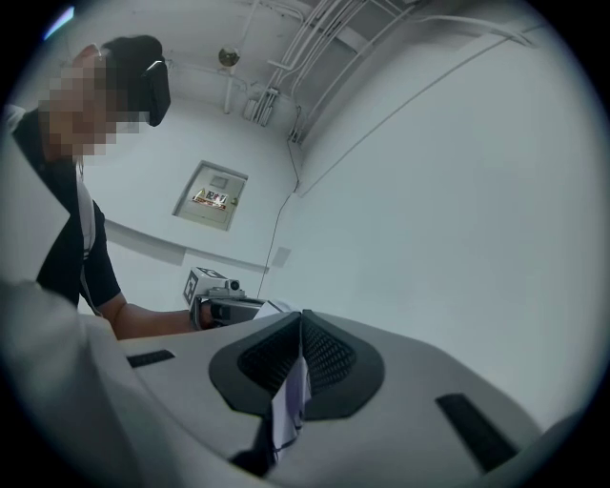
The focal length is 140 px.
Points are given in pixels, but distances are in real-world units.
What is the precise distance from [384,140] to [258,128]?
155.5 centimetres

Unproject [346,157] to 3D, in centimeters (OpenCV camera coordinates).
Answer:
(25.4, -51.7, 80.8)

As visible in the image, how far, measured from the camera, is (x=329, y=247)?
72.2 cm

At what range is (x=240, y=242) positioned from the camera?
3.546 feet

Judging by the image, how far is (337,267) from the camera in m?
0.625

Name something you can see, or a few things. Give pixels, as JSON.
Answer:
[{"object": "cloth", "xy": [289, 405]}]

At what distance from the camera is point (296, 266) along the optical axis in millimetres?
958

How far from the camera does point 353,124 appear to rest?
0.808 meters

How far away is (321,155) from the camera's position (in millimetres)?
1140

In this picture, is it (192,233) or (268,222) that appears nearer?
(192,233)

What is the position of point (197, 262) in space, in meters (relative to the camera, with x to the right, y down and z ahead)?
(-0.810, 0.166, 0.927)

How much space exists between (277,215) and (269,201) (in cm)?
15.8

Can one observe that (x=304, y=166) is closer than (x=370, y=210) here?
No

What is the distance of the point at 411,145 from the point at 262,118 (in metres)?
1.720

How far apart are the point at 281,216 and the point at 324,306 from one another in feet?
2.877

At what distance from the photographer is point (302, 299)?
30.52 inches

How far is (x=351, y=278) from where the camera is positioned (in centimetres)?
54.0

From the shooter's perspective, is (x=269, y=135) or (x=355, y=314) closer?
(x=355, y=314)
